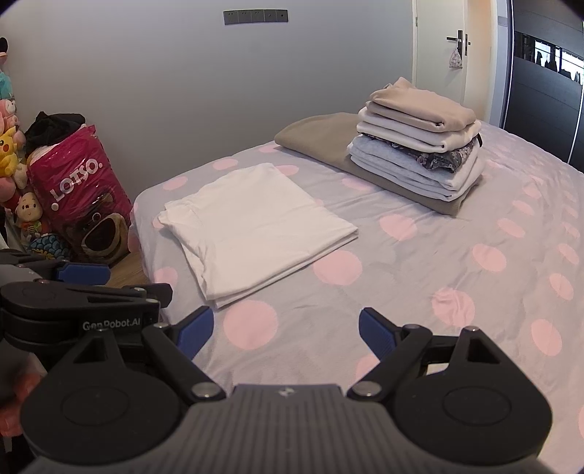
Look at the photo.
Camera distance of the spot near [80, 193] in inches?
35.5 in
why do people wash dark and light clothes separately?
Dye from the dark clothes can bleed and stain the light ones.
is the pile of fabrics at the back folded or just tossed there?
It's folded and stacked in a neat pile.
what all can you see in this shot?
A white cloth, a stack of folded fabrics, a tan cloth under the stack, a spotted sheet, a dark red bag, some plush toys, a white door and the black gripper.
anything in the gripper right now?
no, nothing
